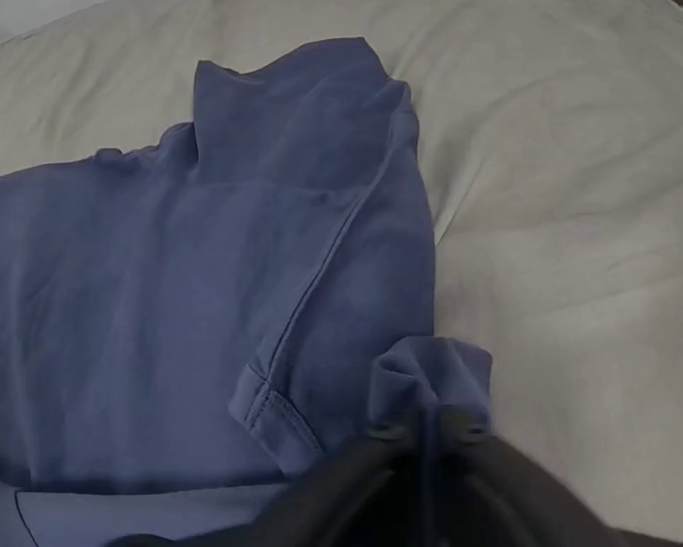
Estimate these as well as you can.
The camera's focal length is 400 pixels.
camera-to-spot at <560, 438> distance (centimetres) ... 13.3
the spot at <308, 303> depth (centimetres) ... 16.1
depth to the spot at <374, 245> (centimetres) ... 17.3
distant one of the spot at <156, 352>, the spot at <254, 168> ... spot at <254, 168>
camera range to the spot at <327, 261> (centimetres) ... 17.0
